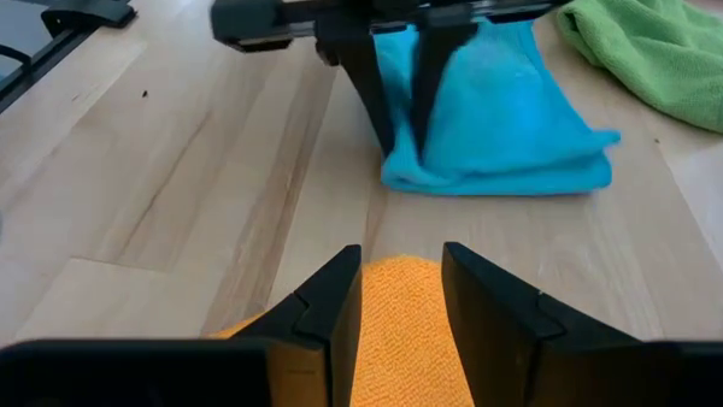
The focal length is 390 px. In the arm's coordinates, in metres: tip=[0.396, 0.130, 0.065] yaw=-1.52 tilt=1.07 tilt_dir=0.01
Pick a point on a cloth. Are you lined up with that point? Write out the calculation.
Cloth: pixel (670, 51)
Where the gripper would land if lowered straight down: (375, 346)
Offset right in the image: about 0.241 m
Offset up in the image: about 0.234 m
Image right, in the arm's axes = (cos(yaw), sin(yaw)) = (cos(-1.52), sin(-1.52)) = (0.051, -0.999)
Image up, in the arm's axes = (-sin(yaw), cos(yaw)) = (0.999, 0.051)
Move = offset right * image right + offset up * image up = 0.241 * (0.051, -0.999) + 0.234 * (0.999, 0.051) = (0.246, -0.229) m
Goal = tip + move = (0.396, 0.130) + (0.246, -0.229) = (0.642, -0.099) m
Length of the move = sqrt(0.246^2 + (-0.229)^2) = 0.336 m
Lined up (within 0.02 m)? 0.336 >= 0.02, so no
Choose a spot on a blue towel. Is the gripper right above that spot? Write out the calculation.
Blue towel: pixel (512, 146)
Where the gripper would land if lowered straight down: (375, 346)
Offset right in the image: about 0.082 m
Offset up in the image: about 0.115 m
Image right, in the arm's axes = (cos(yaw), sin(yaw)) = (cos(-1.52), sin(-1.52)) = (0.051, -0.999)
Image up, in the arm's axes = (-sin(yaw), cos(yaw)) = (0.999, 0.051)
Move = offset right * image right + offset up * image up = 0.082 * (0.051, -0.999) + 0.115 * (0.999, 0.051) = (0.119, -0.076) m
Goal = tip + move = (0.396, 0.130) + (0.119, -0.076) = (0.515, 0.054) m
Length of the move = sqrt(0.119^2 + (-0.076)^2) = 0.141 m
Lined up (within 0.02 m)? 0.141 >= 0.02, so no
